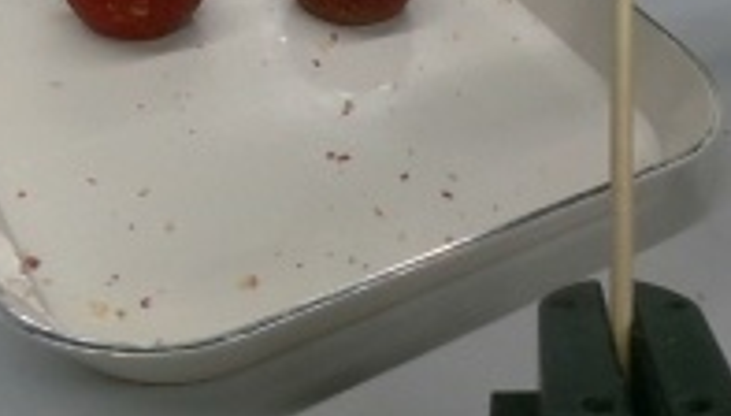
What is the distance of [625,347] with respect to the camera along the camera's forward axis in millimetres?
85

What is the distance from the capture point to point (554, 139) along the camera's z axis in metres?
0.183

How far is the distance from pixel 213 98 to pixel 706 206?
0.363 feet

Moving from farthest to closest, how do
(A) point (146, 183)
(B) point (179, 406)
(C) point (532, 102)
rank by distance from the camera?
(C) point (532, 102) → (A) point (146, 183) → (B) point (179, 406)

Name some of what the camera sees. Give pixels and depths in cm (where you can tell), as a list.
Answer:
- thin wooden skewer (625, 83)
- tray (298, 321): 12.6 cm

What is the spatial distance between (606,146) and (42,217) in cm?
11.6

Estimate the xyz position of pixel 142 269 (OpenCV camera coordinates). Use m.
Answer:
(-0.038, 0.011, 0.150)

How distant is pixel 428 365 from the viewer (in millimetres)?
141

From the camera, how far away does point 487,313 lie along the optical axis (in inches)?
5.87

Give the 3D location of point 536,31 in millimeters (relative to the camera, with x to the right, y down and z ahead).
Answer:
(45, -46, 214)

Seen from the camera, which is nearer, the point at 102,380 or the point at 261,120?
the point at 102,380

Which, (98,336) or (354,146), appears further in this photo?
(354,146)

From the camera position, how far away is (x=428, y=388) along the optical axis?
0.137 metres

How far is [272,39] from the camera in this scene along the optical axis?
20.0cm

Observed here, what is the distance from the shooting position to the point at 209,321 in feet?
0.468

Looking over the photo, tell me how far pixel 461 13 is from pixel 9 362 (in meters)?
0.135

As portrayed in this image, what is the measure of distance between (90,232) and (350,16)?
0.268ft

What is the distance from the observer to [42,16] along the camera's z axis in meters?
0.200
